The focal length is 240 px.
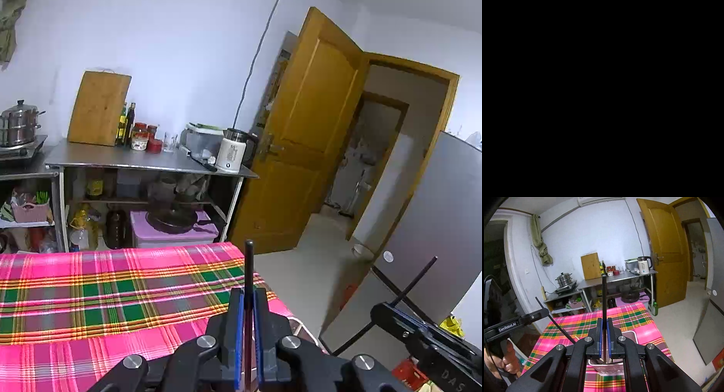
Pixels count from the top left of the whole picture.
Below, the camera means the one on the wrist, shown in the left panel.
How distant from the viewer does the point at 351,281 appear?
201.6 centimetres

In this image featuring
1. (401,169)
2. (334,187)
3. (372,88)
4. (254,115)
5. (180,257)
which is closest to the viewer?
(180,257)

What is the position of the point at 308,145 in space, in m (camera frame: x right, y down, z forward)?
(0.502, -0.394, 1.719)

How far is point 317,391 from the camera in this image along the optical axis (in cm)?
4.7

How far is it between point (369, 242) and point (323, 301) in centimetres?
150.5

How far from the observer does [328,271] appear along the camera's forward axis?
2.073 metres

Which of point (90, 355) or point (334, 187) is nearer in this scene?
point (90, 355)

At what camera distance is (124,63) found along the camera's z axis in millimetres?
1178

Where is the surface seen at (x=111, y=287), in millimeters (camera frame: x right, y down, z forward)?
(-274, 179, 418)

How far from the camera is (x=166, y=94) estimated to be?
1406 millimetres

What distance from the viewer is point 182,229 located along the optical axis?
135.8cm

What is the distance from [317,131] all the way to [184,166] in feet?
3.387

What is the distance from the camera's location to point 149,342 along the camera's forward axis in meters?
0.331

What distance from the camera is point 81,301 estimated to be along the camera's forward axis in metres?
0.353

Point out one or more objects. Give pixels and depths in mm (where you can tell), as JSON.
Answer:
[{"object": "grey fridge", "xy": [445, 241], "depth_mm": 731}, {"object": "pink plaid cloth", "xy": [59, 310], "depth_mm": 308}, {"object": "open wooden door", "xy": [310, 137], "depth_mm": 1691}, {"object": "black chopstick", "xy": [248, 268]}, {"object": "steamer pot", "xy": [19, 125]}]

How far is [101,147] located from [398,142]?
301.8cm

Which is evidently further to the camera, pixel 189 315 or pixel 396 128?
pixel 396 128

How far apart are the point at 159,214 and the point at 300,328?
1239mm
